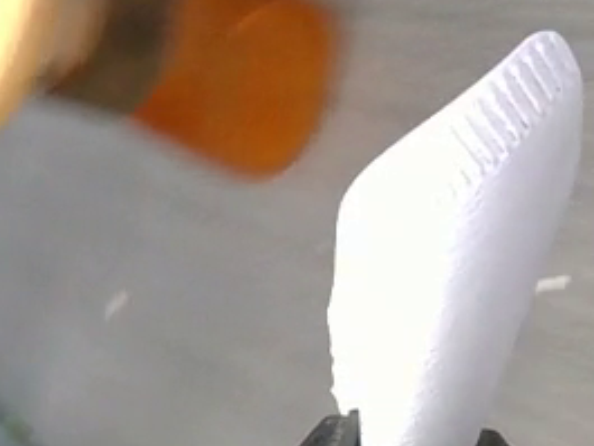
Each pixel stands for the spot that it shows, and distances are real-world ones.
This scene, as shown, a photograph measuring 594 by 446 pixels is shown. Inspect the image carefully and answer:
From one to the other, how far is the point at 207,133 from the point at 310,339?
97mm

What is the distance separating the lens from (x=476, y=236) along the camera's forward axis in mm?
129

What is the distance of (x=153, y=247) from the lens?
1.720 ft

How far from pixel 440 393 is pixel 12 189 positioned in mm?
579

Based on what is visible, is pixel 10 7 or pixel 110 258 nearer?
pixel 10 7

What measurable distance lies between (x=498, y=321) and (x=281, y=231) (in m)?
0.315

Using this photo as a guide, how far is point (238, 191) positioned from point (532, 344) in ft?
0.626

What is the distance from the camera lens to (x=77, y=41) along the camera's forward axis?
0.353 meters

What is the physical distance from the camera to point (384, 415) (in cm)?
12.9

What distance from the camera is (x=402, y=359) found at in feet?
0.423

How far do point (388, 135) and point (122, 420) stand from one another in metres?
0.224

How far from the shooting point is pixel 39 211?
0.633m

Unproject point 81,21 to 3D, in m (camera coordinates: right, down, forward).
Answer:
(-0.071, -0.067, 0.351)

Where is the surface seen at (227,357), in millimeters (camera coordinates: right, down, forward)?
(-31, 64, 460)

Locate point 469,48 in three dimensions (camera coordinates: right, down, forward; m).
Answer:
(0.067, -0.067, 0.376)

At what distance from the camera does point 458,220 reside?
0.129 meters

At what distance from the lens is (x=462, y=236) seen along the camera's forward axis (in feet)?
0.423

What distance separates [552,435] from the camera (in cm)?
31.3

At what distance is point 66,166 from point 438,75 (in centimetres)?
30.0
